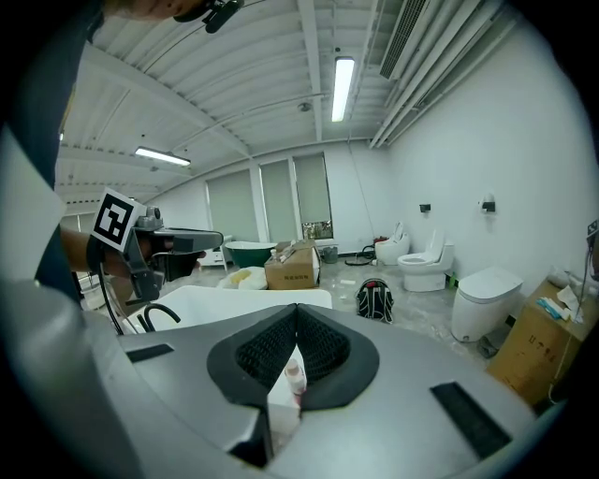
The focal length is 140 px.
> camera to the point at (342, 152) distance pls
Measure in meters. No need to be exact.
2.9
> I want to know how far the point at (400, 252) is from the tub at (243, 297). Measure in meters. No need to be exact.
2.5
> Is the point at (239, 197) nearer to the point the photo was taken from than the point at (413, 181)? (yes/no)
No.
> What is the depth value of the tub at (243, 297)? Measure in meters. No need to be exact.
1.0
